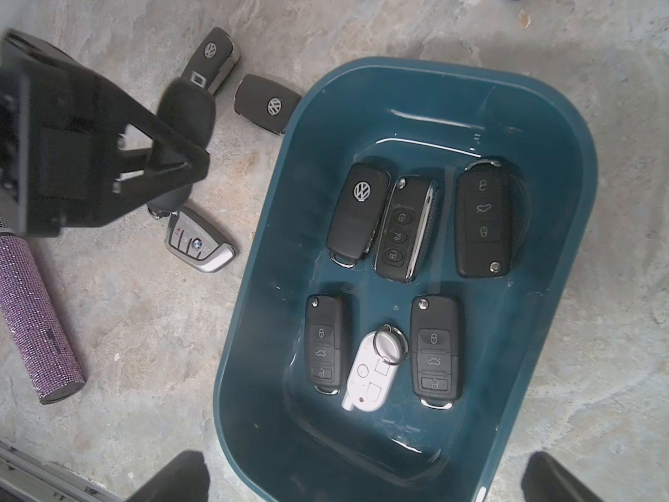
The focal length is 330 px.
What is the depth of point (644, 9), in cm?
19.6
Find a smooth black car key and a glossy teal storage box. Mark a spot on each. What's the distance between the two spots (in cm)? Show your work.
Smooth black car key: pixel (328, 319), depth: about 23.9 cm
Glossy teal storage box: pixel (380, 481), depth: about 23.0 cm
Offset across the image: about 11.1 cm
Depth offset = 23.9 - 23.0 = 0.9 cm
Total distance = sqrt(offset across the image^2 + depth offset^2) = sqrt(11.1^2 + 0.9^2) = 11.1 cm
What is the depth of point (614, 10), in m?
0.20
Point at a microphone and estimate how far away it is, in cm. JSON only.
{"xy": [56, 376], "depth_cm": 34.1}
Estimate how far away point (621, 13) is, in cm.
20.0
